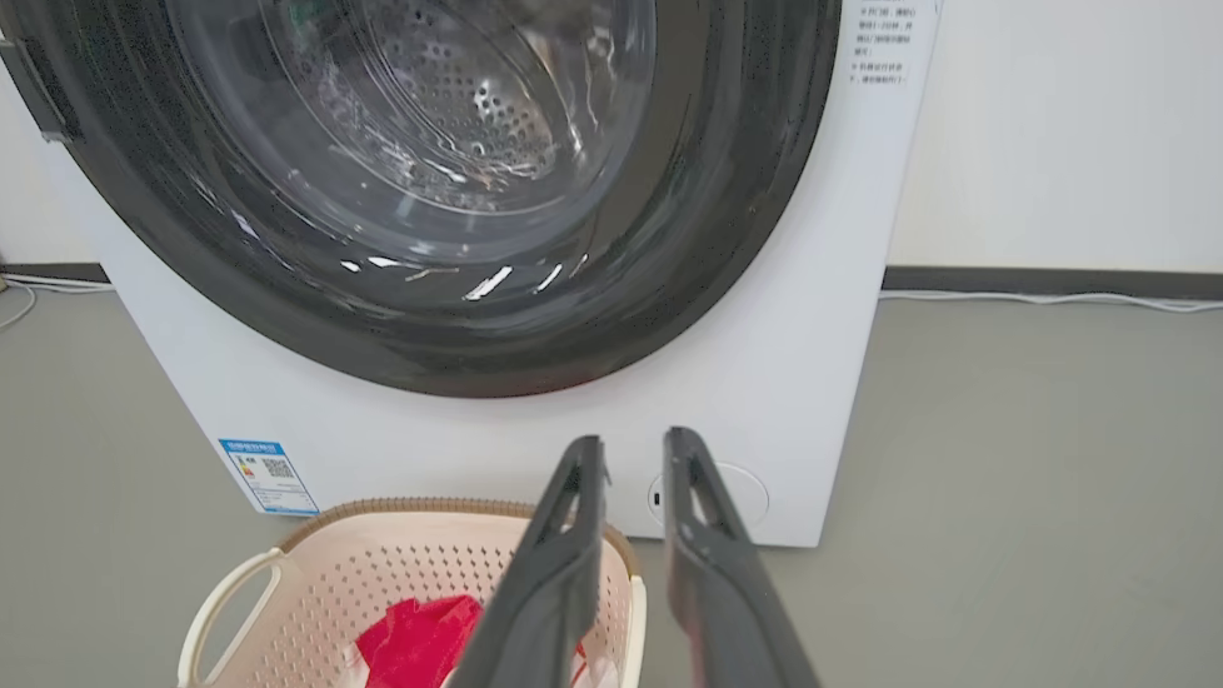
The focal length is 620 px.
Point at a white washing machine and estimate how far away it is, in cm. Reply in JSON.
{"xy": [478, 136], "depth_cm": 45.2}
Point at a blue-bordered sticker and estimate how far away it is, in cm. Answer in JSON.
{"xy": [260, 462], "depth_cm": 62.6}
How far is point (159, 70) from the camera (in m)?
0.398
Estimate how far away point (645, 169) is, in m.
0.401
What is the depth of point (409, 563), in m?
0.561
